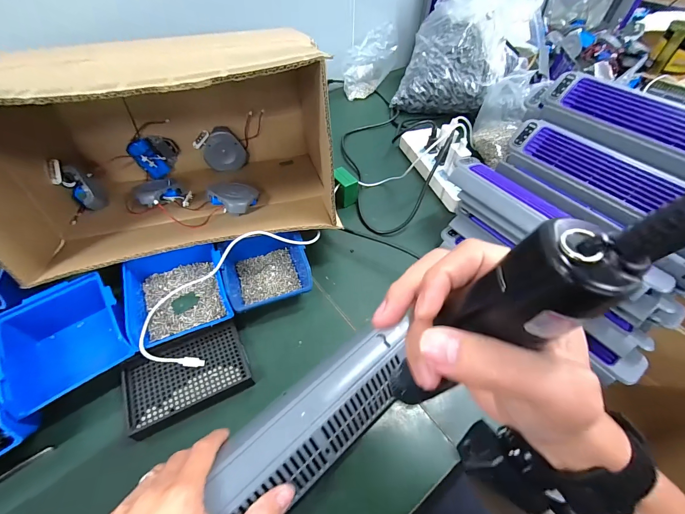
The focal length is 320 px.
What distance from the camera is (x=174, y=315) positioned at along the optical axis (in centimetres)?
43.1

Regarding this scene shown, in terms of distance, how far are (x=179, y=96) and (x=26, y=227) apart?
0.314 meters

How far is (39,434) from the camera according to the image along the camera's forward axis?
356 millimetres

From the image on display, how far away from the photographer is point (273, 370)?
0.406 meters

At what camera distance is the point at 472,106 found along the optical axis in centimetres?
74.7

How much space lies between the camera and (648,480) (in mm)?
175

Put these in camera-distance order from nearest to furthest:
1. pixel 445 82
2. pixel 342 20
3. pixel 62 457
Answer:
pixel 62 457
pixel 445 82
pixel 342 20

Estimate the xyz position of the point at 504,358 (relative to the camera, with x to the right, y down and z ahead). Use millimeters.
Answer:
(67, 42, 132)

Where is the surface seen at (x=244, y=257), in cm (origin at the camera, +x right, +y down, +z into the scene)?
(-15.5, 0.0, 50.3)

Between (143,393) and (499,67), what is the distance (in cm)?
89.1

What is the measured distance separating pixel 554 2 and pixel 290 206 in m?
1.439

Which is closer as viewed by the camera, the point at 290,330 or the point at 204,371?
the point at 204,371

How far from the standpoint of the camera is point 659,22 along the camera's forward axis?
43.27 inches

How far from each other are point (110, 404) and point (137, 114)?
1.561 ft

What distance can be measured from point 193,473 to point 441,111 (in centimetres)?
82.8

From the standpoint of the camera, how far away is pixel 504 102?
69.2cm

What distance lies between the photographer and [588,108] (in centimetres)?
45.5

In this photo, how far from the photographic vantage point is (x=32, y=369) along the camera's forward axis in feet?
1.270

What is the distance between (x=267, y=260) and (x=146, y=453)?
279 mm

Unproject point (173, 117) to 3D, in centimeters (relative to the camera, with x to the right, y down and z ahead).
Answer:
(-31.0, -25.6, 58.0)

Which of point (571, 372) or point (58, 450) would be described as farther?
point (58, 450)

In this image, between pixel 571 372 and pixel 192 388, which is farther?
pixel 192 388

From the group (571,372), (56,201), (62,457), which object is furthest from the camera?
(56,201)
